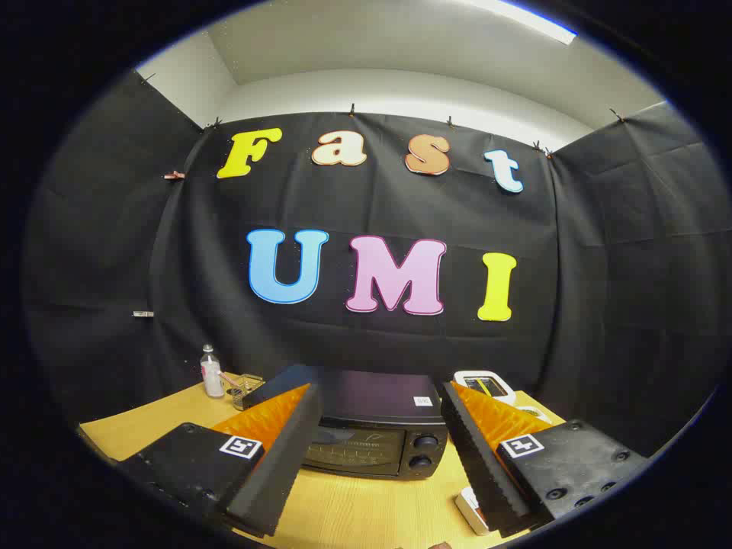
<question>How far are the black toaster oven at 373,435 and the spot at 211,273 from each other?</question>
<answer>Approximately 36.6 inches.</answer>
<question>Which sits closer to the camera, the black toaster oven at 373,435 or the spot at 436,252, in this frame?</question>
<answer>The black toaster oven at 373,435.</answer>
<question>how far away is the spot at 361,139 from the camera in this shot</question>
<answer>Approximately 39.0 inches.</answer>
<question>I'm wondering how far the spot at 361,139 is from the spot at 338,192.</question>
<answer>Approximately 13.3 inches.</answer>
